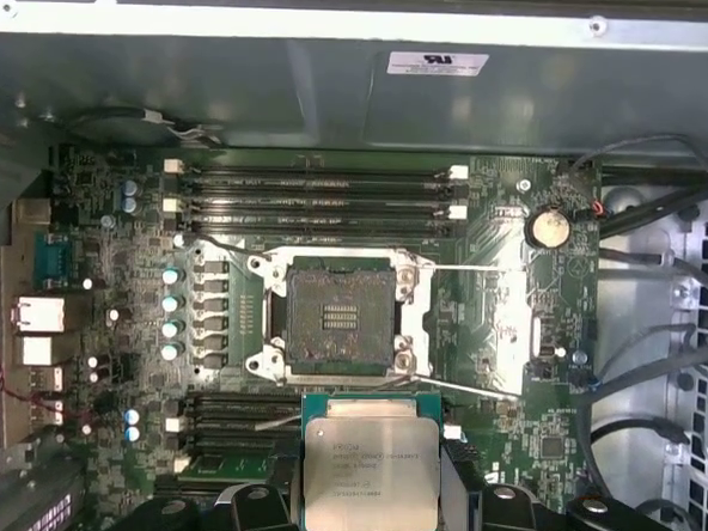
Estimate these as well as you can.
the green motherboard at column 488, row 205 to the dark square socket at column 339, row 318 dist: 10 cm
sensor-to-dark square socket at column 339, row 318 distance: 26 cm
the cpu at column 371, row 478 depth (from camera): 14 cm
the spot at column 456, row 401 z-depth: 27 cm
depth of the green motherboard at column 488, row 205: 27 cm
